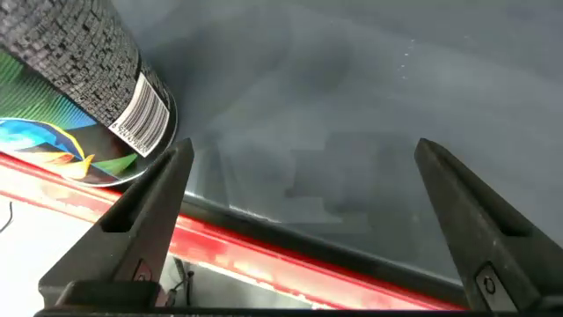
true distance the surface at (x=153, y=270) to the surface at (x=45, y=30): 7 centimeters
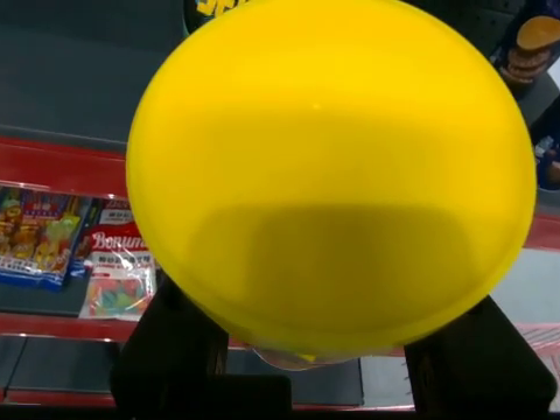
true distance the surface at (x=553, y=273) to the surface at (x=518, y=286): 18 centimeters
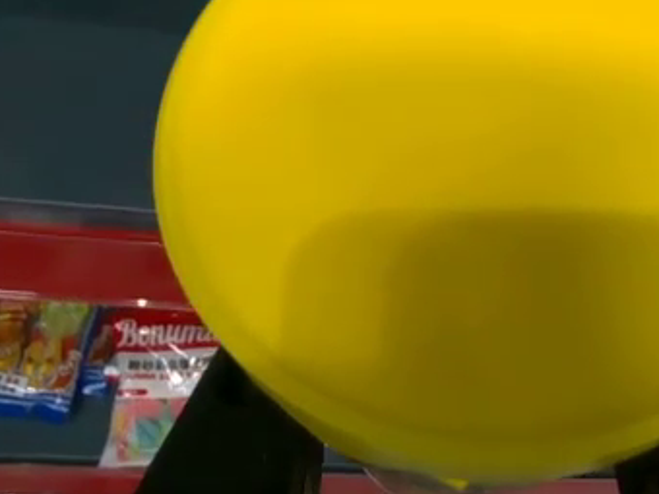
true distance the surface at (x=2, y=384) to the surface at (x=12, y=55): 39 centimeters
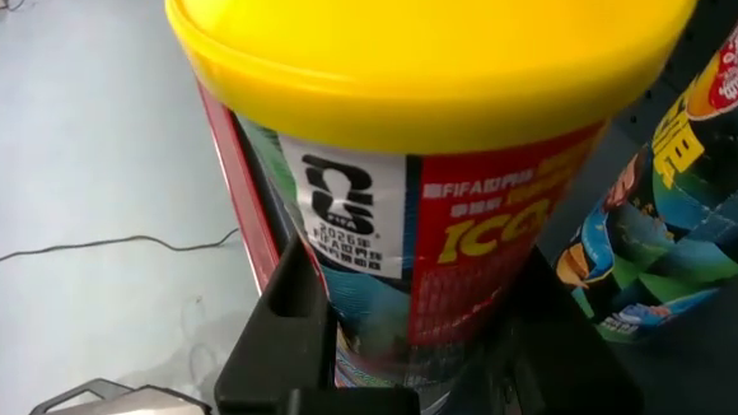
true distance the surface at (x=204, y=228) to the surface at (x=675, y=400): 133 centimeters
